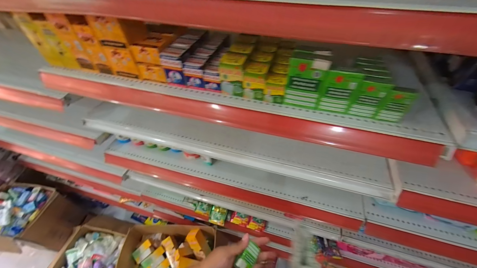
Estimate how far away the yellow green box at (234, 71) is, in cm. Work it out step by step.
Edges: (233, 52), (229, 94)
Real span ≈ 8.3 cm
Apparent span = √((233 - 229)² + (94 - 52)²) = 42 px
Focal length ≈ 200 px
Depth = focal length · real span / apparent span = 200 · 8.3 / 42 = 39.5 cm
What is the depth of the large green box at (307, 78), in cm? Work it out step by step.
Edges: (314, 48), (304, 108)
Real span ≈ 10.7 cm
Apparent span = √((314 - 304)² + (108 - 48)²) = 61 px
Depth = focal length · real span / apparent span = 200 · 10.7 / 61 = 35.1 cm
